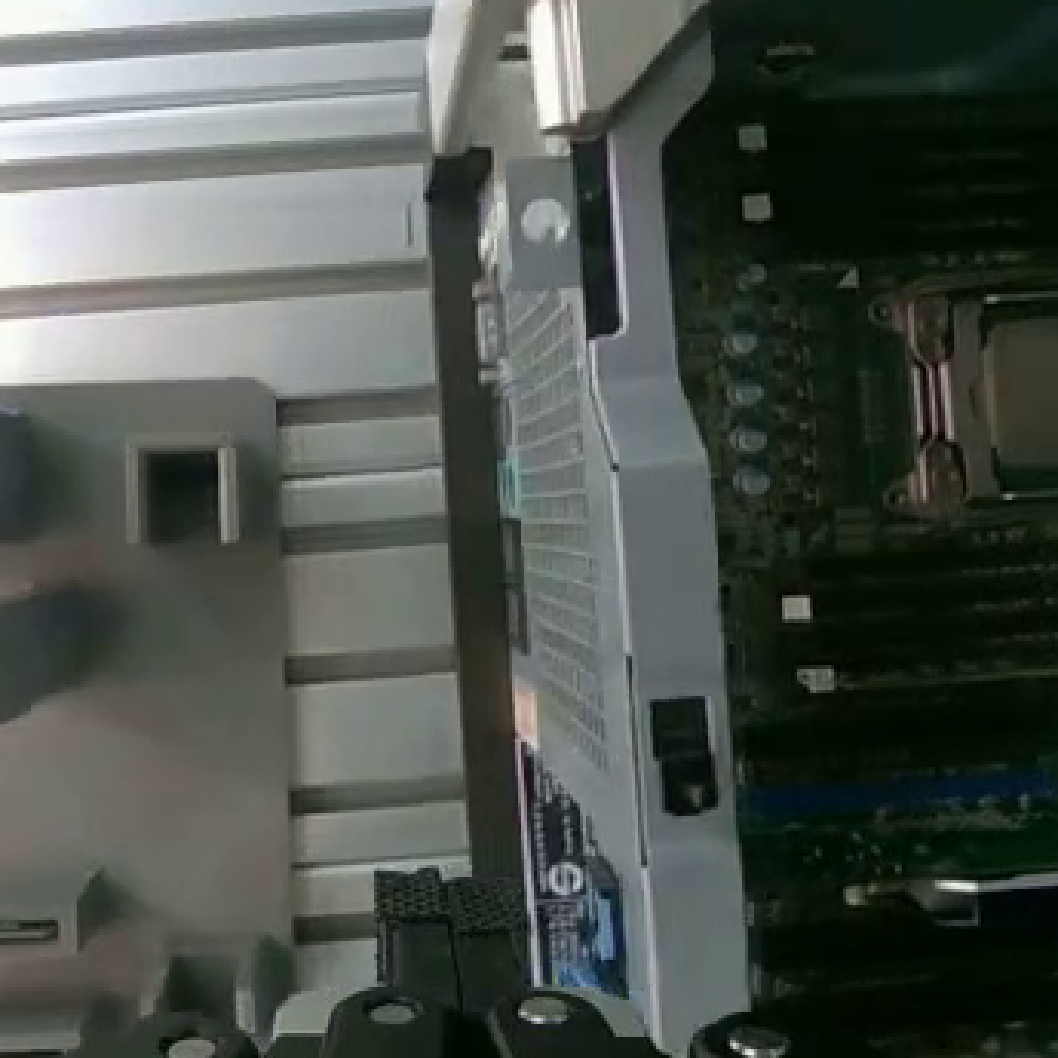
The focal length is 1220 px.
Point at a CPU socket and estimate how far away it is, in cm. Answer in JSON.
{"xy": [1053, 384], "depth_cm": 35.5}
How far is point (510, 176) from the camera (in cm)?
22.4
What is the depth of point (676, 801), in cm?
20.5
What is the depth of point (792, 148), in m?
0.363
